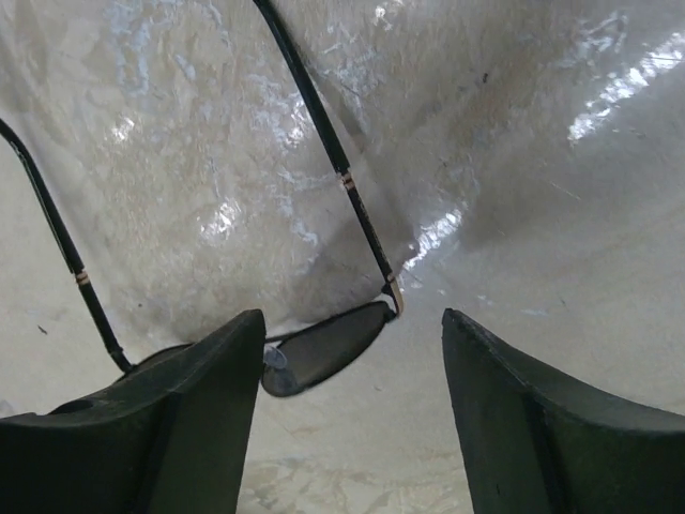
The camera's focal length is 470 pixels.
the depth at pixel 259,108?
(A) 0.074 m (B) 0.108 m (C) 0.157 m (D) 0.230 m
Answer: (C) 0.157 m
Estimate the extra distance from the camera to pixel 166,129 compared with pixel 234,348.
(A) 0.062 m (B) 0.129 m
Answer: (A) 0.062 m
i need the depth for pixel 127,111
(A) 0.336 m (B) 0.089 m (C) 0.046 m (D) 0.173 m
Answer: (D) 0.173 m
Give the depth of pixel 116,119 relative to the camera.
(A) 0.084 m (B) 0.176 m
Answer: (B) 0.176 m
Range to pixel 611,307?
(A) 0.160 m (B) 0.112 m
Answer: (A) 0.160 m
